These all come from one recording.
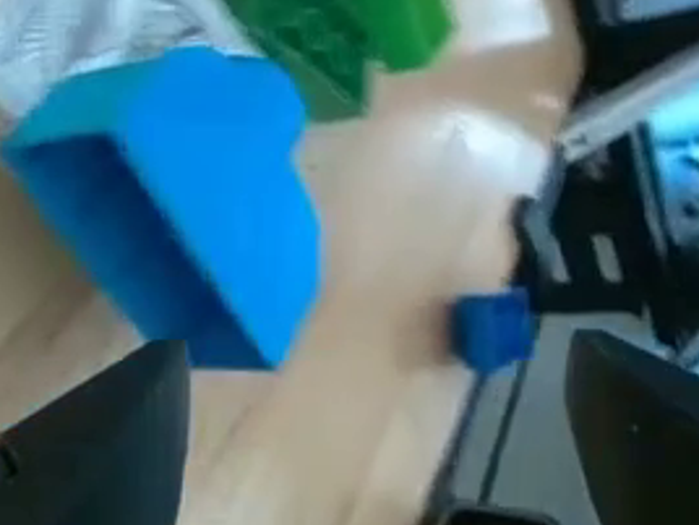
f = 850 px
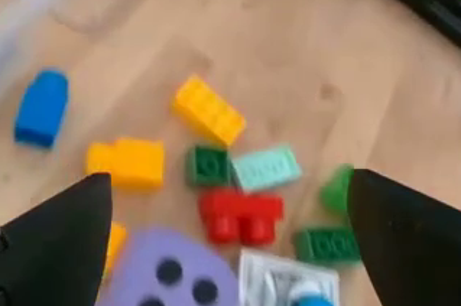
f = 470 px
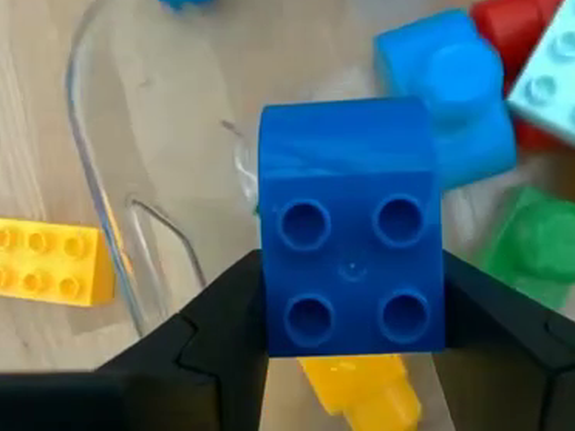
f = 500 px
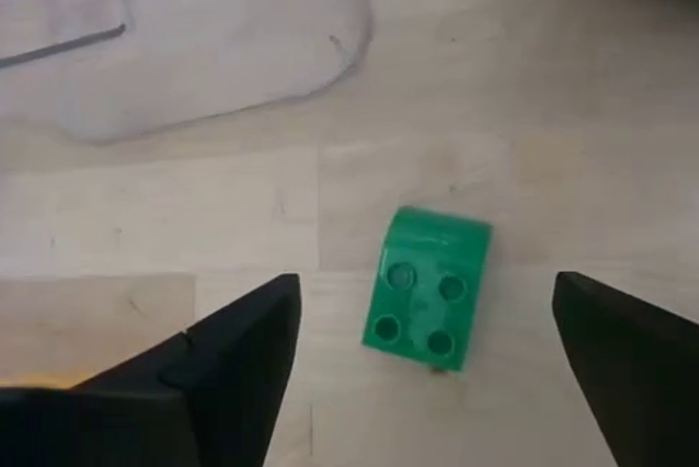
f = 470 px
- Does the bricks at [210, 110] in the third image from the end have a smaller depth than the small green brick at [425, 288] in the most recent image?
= nope
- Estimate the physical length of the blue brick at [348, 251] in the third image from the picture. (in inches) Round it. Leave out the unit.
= 2
